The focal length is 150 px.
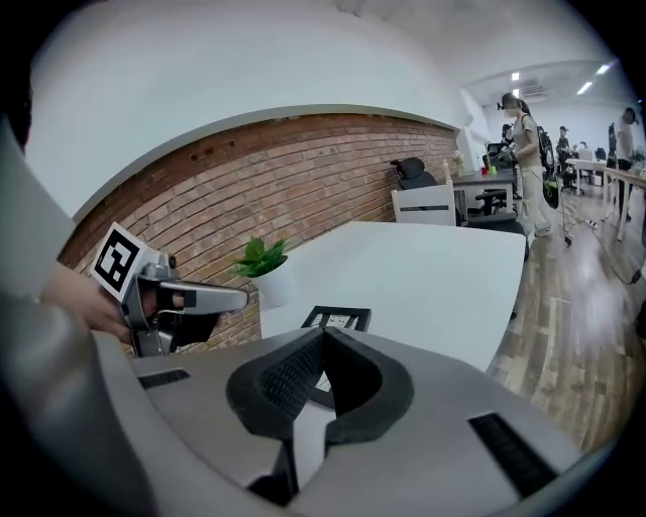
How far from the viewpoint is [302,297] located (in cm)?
37.4

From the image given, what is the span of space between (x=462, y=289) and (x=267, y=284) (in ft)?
1.263

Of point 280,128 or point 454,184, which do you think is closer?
point 280,128

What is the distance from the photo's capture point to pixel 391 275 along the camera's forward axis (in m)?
0.324

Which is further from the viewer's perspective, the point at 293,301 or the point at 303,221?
the point at 303,221

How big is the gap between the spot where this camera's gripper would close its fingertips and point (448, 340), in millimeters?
183

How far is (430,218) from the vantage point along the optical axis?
2.406 ft

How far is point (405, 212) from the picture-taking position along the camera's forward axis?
855 mm

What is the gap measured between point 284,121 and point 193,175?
55.4 centimetres

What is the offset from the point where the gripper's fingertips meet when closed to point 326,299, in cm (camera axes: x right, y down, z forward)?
(1.3, 4.7, 22.7)

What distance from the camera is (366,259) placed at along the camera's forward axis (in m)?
0.436

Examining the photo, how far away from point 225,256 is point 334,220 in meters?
0.636

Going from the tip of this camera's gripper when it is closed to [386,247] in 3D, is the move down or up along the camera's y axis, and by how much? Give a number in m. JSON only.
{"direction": "up", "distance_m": 0.075}

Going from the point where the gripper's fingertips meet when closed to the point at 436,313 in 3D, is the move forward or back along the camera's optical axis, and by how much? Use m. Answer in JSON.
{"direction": "forward", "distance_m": 0.087}

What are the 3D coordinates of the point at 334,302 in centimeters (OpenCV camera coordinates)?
(2.3, 10.1, 31.4)

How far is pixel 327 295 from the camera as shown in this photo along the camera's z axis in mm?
347

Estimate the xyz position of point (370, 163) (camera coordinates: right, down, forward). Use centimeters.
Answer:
(33.4, -65.2, 96.6)

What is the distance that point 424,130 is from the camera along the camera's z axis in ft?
3.982

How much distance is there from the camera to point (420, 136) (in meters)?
1.188

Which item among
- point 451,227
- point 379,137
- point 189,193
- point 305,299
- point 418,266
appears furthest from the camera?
point 379,137

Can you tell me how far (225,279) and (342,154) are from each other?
991 mm

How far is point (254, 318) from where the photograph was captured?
2.577 ft

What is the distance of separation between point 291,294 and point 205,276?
579mm

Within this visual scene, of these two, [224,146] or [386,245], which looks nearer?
[386,245]

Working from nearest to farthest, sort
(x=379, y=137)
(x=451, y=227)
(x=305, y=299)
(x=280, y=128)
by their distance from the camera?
(x=305, y=299) → (x=451, y=227) → (x=280, y=128) → (x=379, y=137)

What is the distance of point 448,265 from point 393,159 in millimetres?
1152

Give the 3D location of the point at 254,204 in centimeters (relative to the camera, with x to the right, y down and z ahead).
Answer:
(-34.3, -25.1, 70.4)
